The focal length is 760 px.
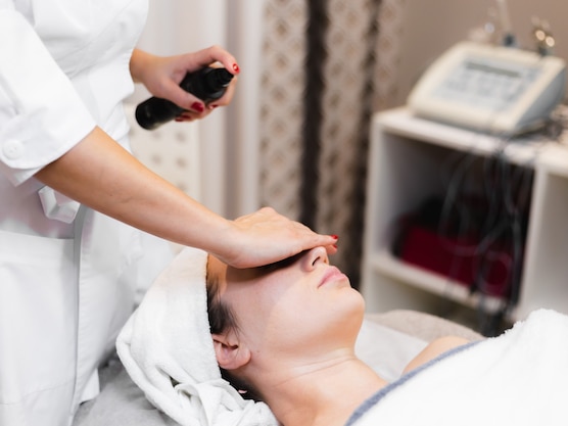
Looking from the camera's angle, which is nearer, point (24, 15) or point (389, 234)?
point (24, 15)

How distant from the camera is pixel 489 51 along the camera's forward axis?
2202 millimetres

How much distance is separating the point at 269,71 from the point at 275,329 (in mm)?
1244

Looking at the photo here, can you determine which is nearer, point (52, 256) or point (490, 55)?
point (52, 256)

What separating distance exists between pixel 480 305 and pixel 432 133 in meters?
0.51

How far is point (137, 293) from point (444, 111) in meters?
1.10

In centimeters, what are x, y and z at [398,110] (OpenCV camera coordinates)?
(34, -31, 230)

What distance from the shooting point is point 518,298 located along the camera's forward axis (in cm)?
214

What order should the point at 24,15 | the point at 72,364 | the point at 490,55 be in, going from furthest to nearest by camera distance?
1. the point at 490,55
2. the point at 72,364
3. the point at 24,15

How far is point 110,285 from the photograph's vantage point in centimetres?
120

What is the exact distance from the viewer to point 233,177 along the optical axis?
2380mm

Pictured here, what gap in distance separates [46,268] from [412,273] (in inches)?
57.1

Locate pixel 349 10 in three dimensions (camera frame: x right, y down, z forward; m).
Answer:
(0.21, -0.65, 2.44)

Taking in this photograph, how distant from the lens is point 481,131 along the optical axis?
2068 mm

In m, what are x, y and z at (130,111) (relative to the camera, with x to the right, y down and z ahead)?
(-0.38, -0.25, 1.88)

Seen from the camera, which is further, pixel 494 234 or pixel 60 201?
pixel 494 234

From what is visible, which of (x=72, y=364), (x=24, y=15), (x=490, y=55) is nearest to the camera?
(x=24, y=15)

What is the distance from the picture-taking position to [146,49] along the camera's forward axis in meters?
2.00

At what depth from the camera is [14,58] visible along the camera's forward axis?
884 mm

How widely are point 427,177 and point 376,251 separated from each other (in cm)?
32

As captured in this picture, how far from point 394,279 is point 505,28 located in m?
0.85

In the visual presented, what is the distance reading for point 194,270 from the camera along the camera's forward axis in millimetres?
1219

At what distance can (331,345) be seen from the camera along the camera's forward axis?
118 cm
